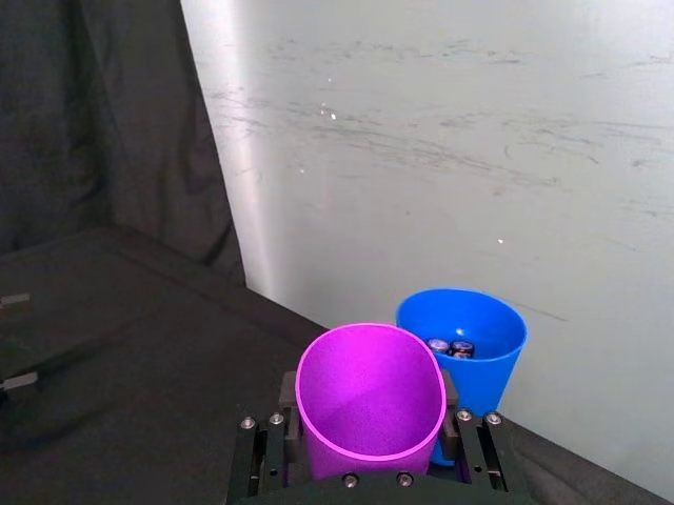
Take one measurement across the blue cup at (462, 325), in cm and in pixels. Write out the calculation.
Actual size ≈ 6.3 cm
Opposite edges: (434, 289), (507, 382)
Size in the image = √((507 - 434)² + (382 - 289)²) = 118 px
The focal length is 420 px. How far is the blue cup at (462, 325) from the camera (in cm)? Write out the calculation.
Distance = focal length × actual size / size in the image = 420 × 6.3 / 118 = 22.4 cm
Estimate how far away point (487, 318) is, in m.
0.228
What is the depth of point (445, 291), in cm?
23.2
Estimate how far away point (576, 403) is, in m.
0.609
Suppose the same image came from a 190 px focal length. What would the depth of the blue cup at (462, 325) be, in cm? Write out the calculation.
Distance = focal length × actual size / size in the image = 190 × 6.3 / 118 = 10.1 cm
